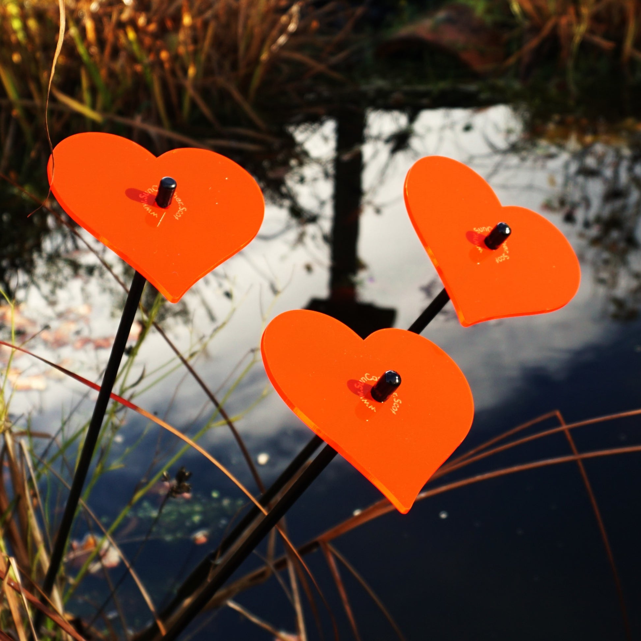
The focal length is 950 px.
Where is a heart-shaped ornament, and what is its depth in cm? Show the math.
Pixel: (147, 227)
Edges: (49, 167), (251, 238)
Size in pixels = sqrt((251 - 49)**2 + (238 - 167)**2) = 214 px
Real size ~ 10.0 cm
Depth = focal length * real size / size in pixels = 950 * 10.0 / 214 = 44.4 cm
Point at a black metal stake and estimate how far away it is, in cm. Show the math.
Pixel: (92, 433)
Edges: (35, 626), (138, 274)
Size in pixels = sqrt((138 - 35)**2 + (626 - 274)**2) = 367 px
Real size ~ 17.9 cm
Depth = focal length * real size / size in pixels = 950 * 17.9 / 367 = 46.3 cm
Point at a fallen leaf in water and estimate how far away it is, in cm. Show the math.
Pixel: (88, 549)
Edges: (69, 552), (120, 557)
Size in pixels = sqrt((120 - 69)**2 + (557 - 552)**2) = 51 px
Real size ~ 4.5 cm
Depth = focal length * real size / size in pixels = 950 * 4.5 / 51 = 83.8 cm
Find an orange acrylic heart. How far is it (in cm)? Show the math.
Pixel: (351, 407)
Edges: (268, 327), (451, 452)
Size in pixels = sqrt((451 - 268)**2 + (452 - 327)**2) = 222 px
Real size ~ 9.6 cm
Depth = focal length * real size / size in pixels = 950 * 9.6 / 222 = 41.1 cm
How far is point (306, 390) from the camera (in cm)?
40.4
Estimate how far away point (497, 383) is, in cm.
105.5
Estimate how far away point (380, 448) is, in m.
0.398
